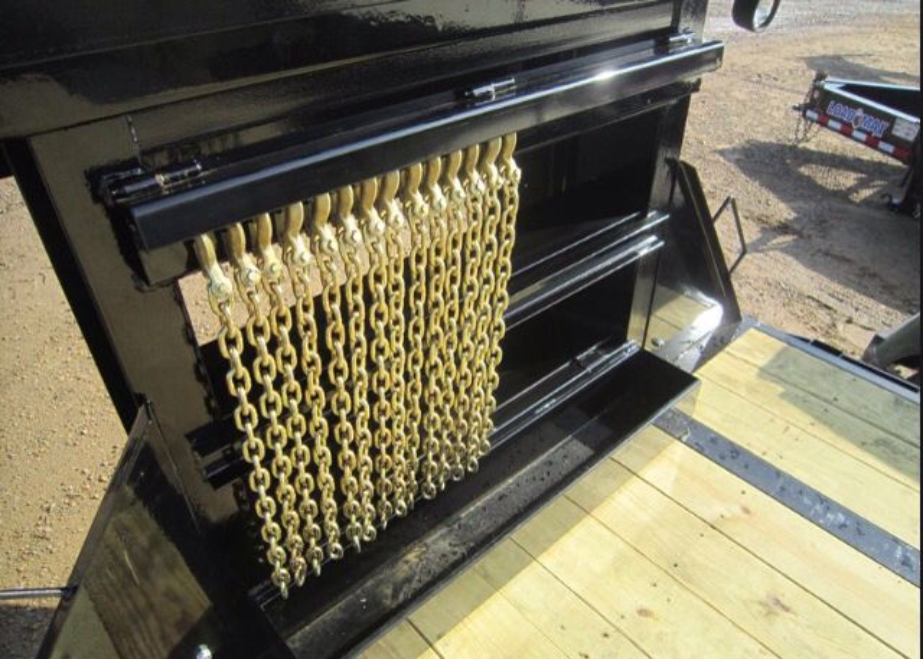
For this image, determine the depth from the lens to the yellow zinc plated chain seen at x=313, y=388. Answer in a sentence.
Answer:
The camera sees the yellow zinc plated chain seen at x=313, y=388 at a depth of 5.6 feet.
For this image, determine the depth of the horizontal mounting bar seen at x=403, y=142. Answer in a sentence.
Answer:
The camera sees the horizontal mounting bar seen at x=403, y=142 at a depth of 5.2 feet.
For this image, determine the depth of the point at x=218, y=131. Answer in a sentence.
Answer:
The camera sees the point at x=218, y=131 at a depth of 4.8 feet.
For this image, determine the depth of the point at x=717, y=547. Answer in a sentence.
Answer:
The camera sees the point at x=717, y=547 at a depth of 7.7 feet.
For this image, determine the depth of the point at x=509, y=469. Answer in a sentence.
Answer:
The camera sees the point at x=509, y=469 at a depth of 7.6 feet.
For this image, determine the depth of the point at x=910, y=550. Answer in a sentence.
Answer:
The camera sees the point at x=910, y=550 at a depth of 7.7 feet.
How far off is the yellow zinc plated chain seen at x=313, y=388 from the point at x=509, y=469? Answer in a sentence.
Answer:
As the crow flies, the point at x=509, y=469 to the yellow zinc plated chain seen at x=313, y=388 is 2.4 feet.
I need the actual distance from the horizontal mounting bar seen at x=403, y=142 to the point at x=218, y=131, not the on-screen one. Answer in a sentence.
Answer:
Measured in 3D, the distance from the horizontal mounting bar seen at x=403, y=142 to the point at x=218, y=131 is 0.9 feet.
